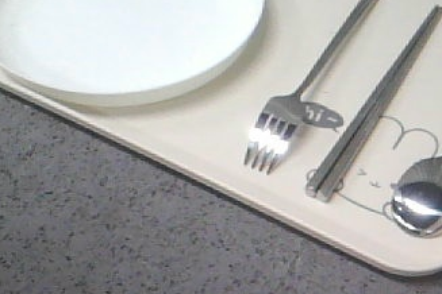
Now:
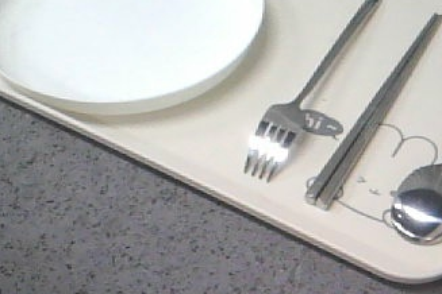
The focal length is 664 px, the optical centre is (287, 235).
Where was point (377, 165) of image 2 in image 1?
[378, 157]
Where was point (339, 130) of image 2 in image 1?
[340, 122]
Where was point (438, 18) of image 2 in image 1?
[439, 10]
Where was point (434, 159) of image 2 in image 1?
[435, 152]
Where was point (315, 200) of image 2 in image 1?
[315, 192]
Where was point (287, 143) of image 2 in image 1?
[287, 135]
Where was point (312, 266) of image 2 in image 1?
[312, 258]
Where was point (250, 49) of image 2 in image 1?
[250, 40]
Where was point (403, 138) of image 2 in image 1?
[404, 130]
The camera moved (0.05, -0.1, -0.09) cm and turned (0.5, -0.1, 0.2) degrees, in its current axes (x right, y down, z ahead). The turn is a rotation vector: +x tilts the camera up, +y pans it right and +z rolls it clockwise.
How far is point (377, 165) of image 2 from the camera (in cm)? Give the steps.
In image 1: (378, 157)
Lens distortion: small
With the camera's turn undone = (378, 157) rotated by (-0.5, 0.1, -0.2) degrees = (379, 163)
Disparity in x = 379 − 377 = 2 px, too small to triangulate
Depth ≈ 39.0 cm
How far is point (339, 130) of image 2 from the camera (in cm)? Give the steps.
In image 1: (340, 122)
Lens distortion: small
With the camera's turn undone = (340, 122) rotated by (-0.5, 0.1, -0.2) degrees = (341, 128)
Disparity in x = 341 − 339 = 2 px, too small to triangulate
Depth ≈ 40.4 cm
